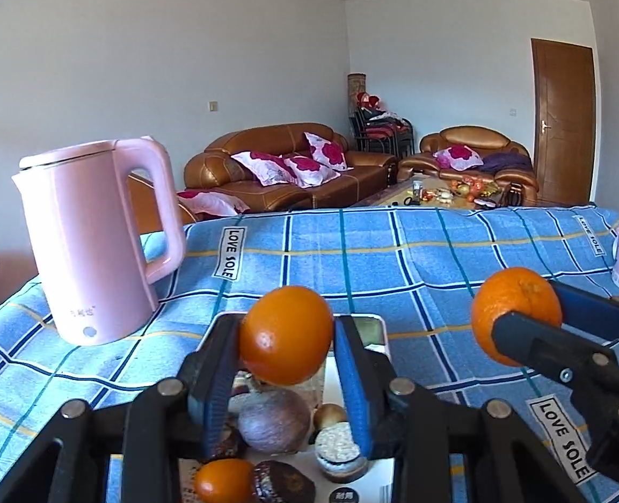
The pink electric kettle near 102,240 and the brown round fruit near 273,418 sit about 9.7 inches from each other.
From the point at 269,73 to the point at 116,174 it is 126.2 inches.
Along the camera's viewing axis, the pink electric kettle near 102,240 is 11.4 inches out.
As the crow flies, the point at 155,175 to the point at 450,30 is 177.4 inches.
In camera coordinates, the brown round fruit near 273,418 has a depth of 7.3 inches.
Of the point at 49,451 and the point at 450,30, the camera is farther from the point at 450,30.
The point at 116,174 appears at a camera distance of 11.6 inches.
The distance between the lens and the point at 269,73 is 117.5 inches.
